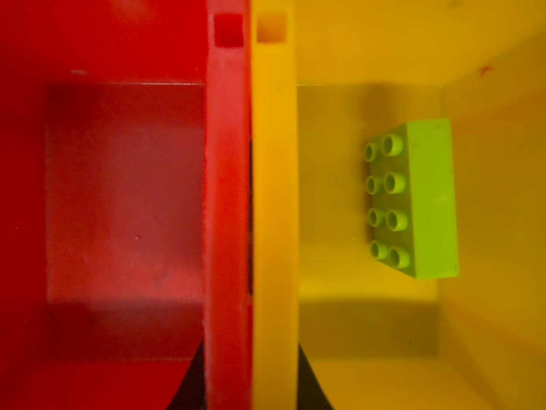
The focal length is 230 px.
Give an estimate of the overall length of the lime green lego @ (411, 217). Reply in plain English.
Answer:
The longest measurement of the lime green lego @ (411, 217) is around 0.065m.
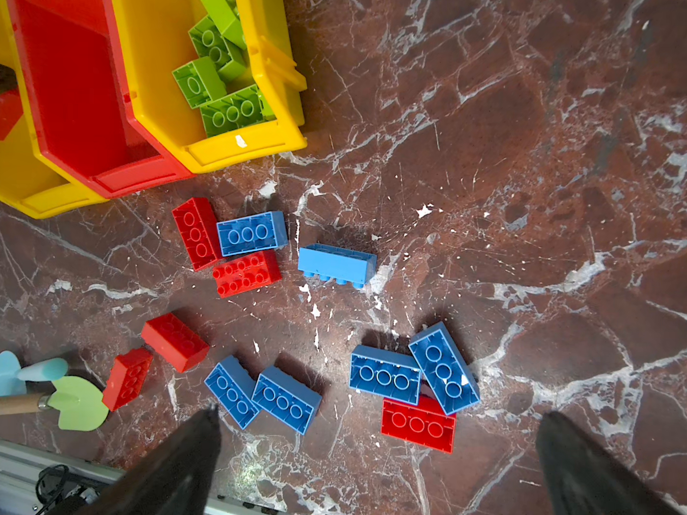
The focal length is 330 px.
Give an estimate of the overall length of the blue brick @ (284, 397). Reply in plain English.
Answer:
The longest measurement of the blue brick @ (284, 397) is around 0.066m.
